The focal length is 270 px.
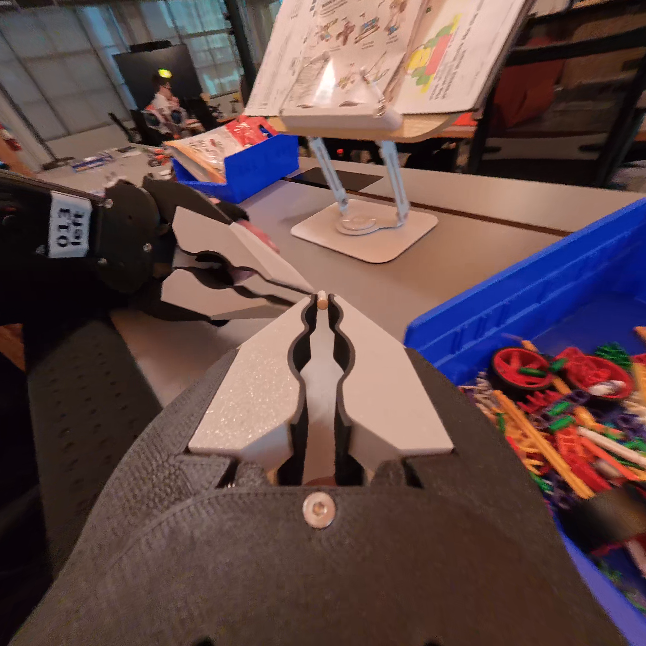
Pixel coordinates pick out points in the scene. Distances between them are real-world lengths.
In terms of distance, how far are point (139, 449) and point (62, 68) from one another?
7896 millimetres

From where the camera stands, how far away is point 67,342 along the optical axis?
352mm

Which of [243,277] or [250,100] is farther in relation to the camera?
[250,100]

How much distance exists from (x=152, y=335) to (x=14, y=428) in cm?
15.3

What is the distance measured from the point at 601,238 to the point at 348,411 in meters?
0.279

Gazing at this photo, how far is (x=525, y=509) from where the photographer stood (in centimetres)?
5.3

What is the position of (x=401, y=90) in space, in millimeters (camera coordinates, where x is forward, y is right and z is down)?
(295, 86, -253)

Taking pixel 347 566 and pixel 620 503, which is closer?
pixel 347 566

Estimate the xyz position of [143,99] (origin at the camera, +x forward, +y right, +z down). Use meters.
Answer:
(4.818, -3.197, -3.980)

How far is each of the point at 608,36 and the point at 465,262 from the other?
1.037 meters

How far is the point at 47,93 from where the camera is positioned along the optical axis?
4740mm

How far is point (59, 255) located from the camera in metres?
0.168

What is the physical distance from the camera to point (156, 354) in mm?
338

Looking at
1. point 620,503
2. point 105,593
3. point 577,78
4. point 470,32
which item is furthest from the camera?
point 577,78

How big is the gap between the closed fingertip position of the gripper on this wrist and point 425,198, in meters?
0.483

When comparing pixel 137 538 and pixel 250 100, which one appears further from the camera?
pixel 250 100

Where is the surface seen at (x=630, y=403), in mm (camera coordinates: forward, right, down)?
(199, 226, 60)

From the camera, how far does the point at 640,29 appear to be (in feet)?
2.421

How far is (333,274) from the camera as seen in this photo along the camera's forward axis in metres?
0.399

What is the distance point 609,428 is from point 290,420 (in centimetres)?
24.1

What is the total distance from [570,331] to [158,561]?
0.343 metres

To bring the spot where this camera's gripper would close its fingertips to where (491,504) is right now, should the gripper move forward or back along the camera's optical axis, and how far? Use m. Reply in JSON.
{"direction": "back", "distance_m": 0.098}

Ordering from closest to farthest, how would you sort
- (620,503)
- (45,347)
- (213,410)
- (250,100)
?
(213,410) → (620,503) → (45,347) → (250,100)

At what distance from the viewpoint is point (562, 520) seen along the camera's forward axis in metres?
0.153

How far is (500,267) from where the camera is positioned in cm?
34.8

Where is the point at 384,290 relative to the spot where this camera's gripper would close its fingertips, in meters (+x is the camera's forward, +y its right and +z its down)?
(0.200, 0.080, -0.027)

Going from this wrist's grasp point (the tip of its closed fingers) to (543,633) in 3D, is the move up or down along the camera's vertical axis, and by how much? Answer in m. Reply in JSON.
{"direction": "down", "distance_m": 0.058}
